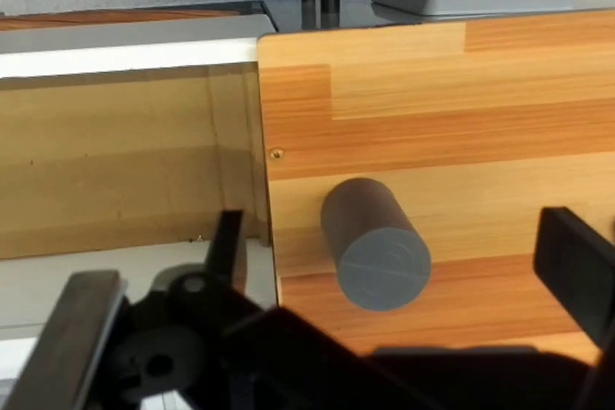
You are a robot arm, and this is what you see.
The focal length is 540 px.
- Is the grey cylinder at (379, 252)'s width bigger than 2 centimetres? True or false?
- true
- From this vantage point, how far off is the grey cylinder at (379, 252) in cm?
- about 23.8 centimetres
